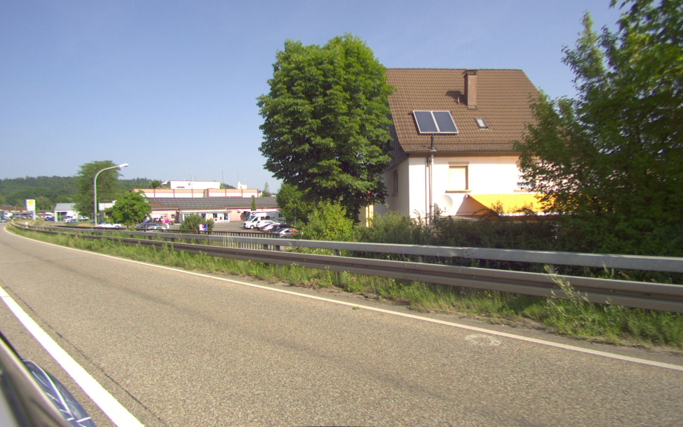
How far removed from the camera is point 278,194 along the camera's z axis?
2370 inches

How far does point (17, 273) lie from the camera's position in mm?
11272

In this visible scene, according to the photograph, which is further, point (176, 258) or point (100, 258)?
point (100, 258)

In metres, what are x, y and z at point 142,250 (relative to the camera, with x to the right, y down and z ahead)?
(-7.39, 1.43, 13.57)

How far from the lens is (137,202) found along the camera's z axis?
43.1 metres

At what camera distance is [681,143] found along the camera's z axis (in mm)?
5815

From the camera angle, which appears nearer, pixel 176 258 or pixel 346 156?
pixel 176 258

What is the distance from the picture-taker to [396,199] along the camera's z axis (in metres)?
20.2

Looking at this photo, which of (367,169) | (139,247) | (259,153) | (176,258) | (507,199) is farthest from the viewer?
(367,169)

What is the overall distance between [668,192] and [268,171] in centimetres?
1597

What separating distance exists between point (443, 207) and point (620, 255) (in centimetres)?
1206

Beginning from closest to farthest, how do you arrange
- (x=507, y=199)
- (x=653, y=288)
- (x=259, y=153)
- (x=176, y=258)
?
1. (x=653, y=288)
2. (x=176, y=258)
3. (x=507, y=199)
4. (x=259, y=153)

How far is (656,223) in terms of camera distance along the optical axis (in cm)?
534

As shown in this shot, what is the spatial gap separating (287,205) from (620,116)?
54192mm

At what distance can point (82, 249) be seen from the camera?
18.2 m

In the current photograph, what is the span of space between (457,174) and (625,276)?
14117 mm

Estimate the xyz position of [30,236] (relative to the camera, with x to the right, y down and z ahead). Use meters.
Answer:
(-27.64, 2.11, 32.08)

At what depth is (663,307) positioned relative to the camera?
3936 millimetres

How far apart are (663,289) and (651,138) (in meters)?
2.11

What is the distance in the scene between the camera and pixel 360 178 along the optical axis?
63.3 ft

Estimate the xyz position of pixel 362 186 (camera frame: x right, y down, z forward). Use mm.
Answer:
(1419, -1378, 19269)

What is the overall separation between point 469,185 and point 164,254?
1410 cm

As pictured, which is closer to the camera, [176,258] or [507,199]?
[176,258]
